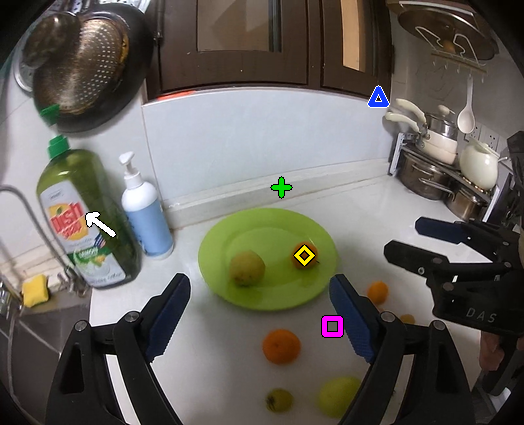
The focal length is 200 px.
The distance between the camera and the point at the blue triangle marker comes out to 50 centimetres.
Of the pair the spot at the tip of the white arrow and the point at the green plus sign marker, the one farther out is the point at the green plus sign marker.
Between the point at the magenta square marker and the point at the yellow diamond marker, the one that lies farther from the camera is the point at the yellow diamond marker.
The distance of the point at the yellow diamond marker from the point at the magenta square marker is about 11 centimetres.
